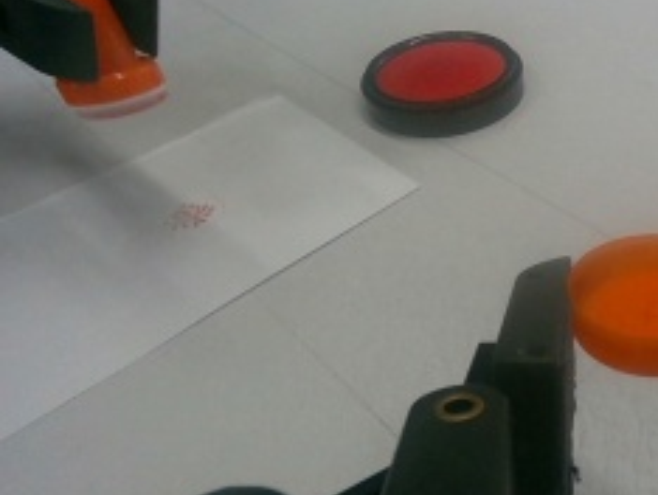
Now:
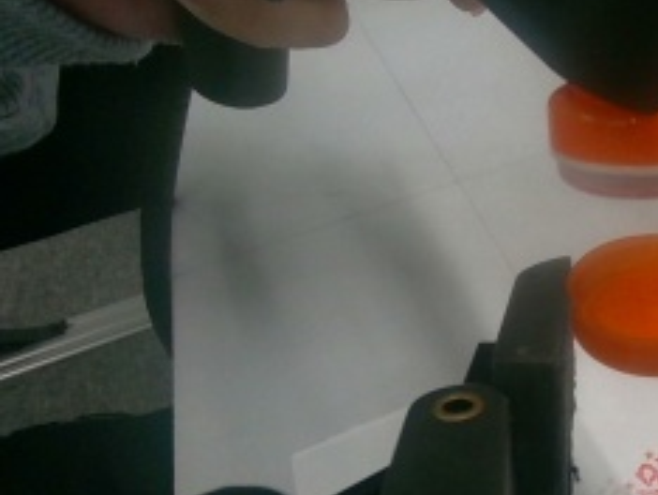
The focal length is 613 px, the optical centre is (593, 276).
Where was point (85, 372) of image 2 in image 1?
out of view
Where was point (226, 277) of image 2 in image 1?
out of view
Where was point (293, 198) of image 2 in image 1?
out of view
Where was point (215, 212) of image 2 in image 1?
out of view
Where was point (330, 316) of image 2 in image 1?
out of view
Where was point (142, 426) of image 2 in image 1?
out of view
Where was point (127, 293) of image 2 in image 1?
out of view
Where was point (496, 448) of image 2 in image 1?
on the gripper
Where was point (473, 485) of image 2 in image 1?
on the gripper
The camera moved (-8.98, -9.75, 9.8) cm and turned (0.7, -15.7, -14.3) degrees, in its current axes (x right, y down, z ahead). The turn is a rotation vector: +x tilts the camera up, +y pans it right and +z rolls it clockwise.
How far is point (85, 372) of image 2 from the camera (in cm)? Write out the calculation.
In image 1: out of view, so can't triangulate
Estimated depth ≈ 105.7 cm
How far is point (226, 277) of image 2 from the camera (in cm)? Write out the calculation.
In image 1: out of view, so can't triangulate
Estimated depth ≈ 21.3 cm
